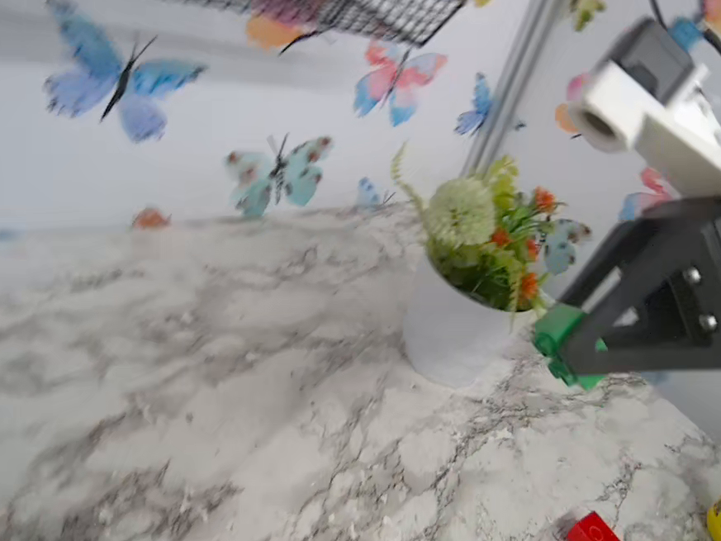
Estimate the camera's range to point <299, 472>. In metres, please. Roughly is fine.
0.44 meters
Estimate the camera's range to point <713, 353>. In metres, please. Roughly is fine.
0.21 meters
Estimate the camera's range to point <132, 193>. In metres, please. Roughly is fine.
0.61 meters
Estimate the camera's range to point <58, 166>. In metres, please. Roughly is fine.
0.55 meters
